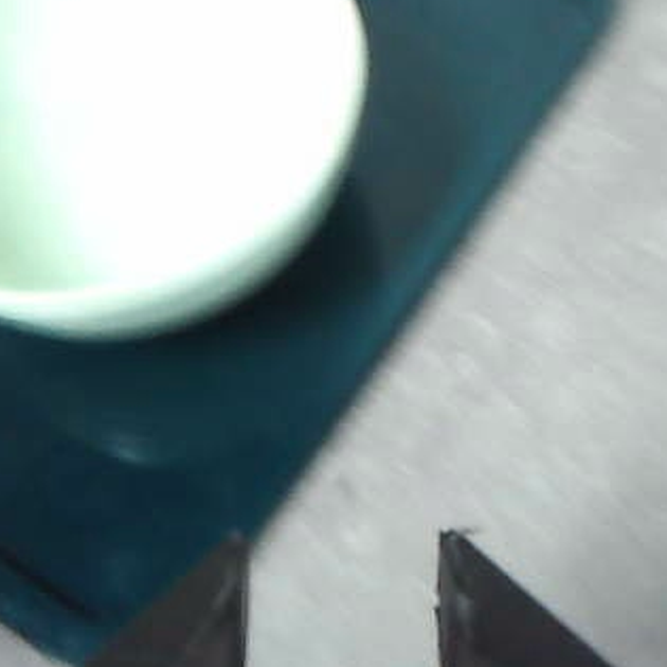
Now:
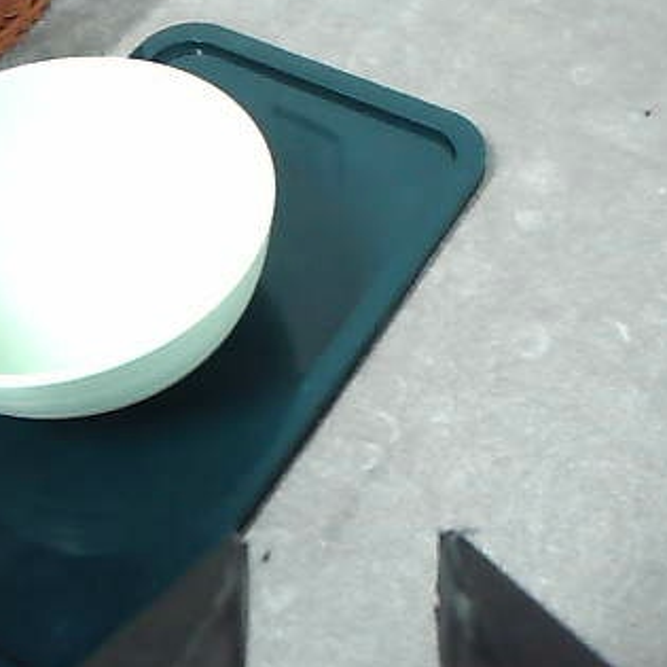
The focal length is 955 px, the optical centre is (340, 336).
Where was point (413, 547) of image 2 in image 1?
[513, 478]
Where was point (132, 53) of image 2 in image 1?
out of view
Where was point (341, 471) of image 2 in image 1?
[429, 386]
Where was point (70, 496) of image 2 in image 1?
[125, 414]
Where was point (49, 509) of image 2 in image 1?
[102, 428]
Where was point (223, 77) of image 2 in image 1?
out of view
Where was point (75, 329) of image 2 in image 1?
[124, 218]
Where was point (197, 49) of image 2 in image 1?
out of view
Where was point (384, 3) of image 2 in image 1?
out of view
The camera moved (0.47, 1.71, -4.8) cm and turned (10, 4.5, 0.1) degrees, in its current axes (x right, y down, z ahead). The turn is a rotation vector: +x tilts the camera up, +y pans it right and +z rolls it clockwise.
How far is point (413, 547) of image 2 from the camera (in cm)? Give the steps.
In image 1: (513, 478)
Lens distortion: small
With the camera's turn undone = (513, 478) rotated by (-10, -4.5, -0.1) degrees = (442, 652)
Disparity in y = 652 - 547 = 105 px
Pixels from centre = 652 - 336 = 316 px
Depth = (focal length * move down - pixels from centre * move ahead) / disparity = (955 * 1.71 - 316 * (-4.8)) / 105 = (1633.05 - (-1516.8)) / 105 = 3149.85 / 105 = 30.0 cm
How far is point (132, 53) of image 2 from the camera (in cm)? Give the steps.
In image 1: out of view, so can't triangulate
Depth by eye ≈ 41.7 cm
